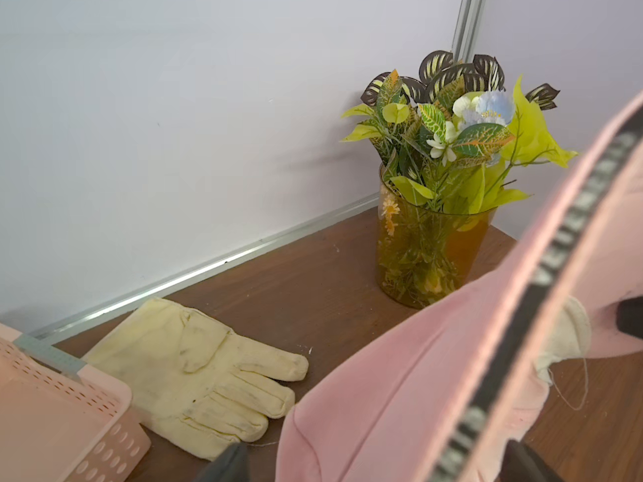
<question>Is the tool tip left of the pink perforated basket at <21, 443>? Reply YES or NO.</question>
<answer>NO.</answer>
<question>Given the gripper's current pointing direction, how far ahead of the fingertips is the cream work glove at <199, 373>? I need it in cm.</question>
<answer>About 22.5cm.</answer>
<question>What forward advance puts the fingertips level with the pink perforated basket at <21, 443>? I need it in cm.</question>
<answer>About 15.3cm.</answer>
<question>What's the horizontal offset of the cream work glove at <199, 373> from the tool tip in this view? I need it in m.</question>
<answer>0.195m left.</answer>
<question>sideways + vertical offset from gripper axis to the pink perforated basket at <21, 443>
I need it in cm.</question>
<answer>34.1cm left, 20.5cm down.</answer>
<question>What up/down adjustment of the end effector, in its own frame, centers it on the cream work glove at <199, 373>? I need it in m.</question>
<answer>0.191m down.</answer>
